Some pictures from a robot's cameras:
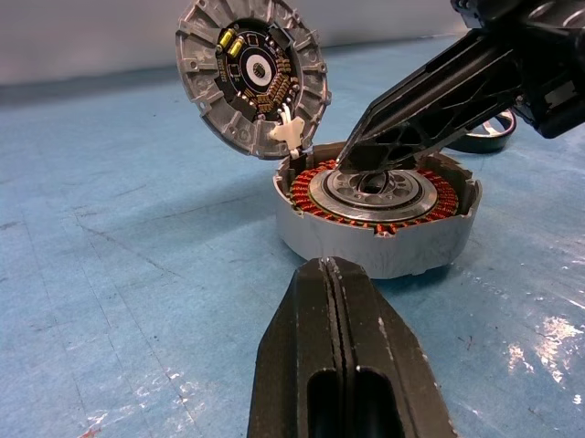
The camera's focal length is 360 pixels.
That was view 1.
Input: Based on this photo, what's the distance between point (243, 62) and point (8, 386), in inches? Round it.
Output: 6 in
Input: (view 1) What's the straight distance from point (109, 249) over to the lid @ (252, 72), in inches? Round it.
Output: 4 in
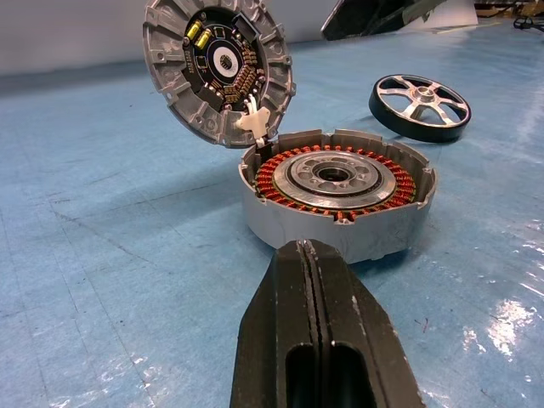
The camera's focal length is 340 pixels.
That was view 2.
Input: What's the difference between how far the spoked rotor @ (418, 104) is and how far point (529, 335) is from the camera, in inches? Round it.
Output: 6 in
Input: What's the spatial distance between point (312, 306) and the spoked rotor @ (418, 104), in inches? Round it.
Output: 10 in
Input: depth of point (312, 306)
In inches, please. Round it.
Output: 3 in
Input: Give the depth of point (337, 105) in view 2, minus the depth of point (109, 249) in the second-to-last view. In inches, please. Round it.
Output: 6 in
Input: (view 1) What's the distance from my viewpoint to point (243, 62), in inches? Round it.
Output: 7 in
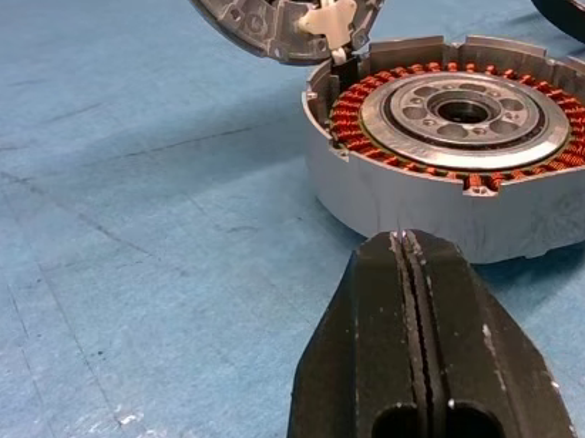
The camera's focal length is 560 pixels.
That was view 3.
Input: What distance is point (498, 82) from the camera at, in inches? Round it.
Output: 7 in
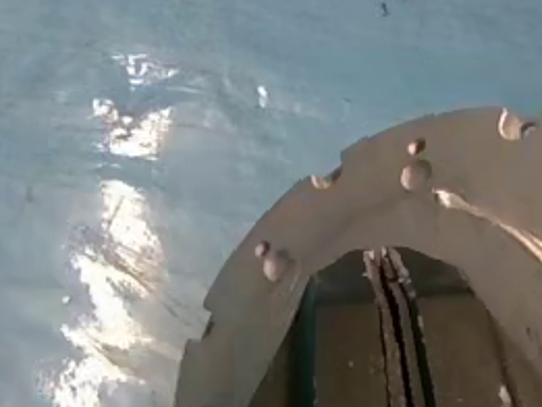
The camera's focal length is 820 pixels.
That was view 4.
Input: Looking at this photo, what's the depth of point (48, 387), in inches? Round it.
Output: 7 in
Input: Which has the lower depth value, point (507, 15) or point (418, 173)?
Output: point (418, 173)
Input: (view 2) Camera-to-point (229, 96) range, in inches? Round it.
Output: 7 in
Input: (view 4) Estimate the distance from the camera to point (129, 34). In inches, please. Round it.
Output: 11 in
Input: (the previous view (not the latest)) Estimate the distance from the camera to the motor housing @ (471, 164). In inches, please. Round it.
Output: 5 in
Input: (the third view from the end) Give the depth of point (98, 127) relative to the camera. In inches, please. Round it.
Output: 12 in
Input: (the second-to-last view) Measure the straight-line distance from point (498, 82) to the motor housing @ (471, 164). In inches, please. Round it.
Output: 2 in
